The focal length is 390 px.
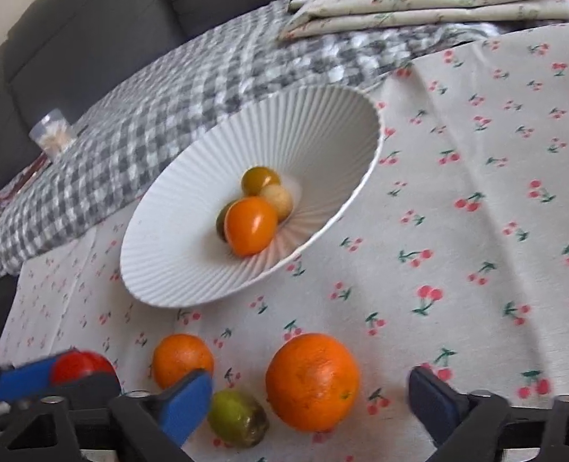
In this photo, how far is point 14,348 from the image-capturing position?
15.68 inches

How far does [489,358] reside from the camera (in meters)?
0.147

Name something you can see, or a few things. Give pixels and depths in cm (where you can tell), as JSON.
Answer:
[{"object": "red tomato", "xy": [80, 367], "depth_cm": 16.6}, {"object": "large orange", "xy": [312, 382], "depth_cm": 14.9}, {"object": "smaller orange fruit", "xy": [182, 361]}, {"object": "green-brown tomato", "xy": [237, 417], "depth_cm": 17.2}]

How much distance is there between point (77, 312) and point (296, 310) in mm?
260

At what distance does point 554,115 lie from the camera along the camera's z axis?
0.701 ft

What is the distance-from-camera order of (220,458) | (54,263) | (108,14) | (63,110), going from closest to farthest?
(220,458)
(54,263)
(108,14)
(63,110)

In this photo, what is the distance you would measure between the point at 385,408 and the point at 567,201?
14.6 cm

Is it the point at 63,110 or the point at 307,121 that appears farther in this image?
the point at 63,110

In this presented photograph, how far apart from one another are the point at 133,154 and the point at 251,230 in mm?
270

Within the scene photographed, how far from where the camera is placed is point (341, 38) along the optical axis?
36.5 cm

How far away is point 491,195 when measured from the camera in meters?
0.205

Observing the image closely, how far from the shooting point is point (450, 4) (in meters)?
0.314

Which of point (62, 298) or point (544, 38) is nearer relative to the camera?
point (544, 38)

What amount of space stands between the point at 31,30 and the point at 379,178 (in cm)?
118.5

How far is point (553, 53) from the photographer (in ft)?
0.793

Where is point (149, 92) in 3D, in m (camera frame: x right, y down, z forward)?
(-0.204, -0.212, 0.549)

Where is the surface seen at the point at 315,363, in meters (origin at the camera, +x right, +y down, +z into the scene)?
(0.012, 0.053, 0.153)

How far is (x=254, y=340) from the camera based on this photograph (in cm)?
22.3
